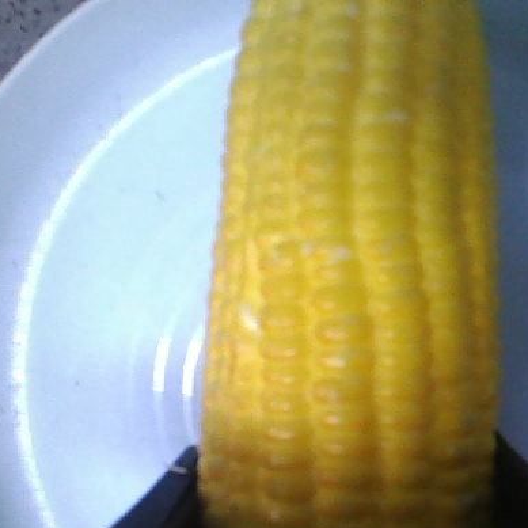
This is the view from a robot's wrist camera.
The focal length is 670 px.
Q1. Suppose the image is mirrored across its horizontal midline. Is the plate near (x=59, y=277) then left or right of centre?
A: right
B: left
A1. B

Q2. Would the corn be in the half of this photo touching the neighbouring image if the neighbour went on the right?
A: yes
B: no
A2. A

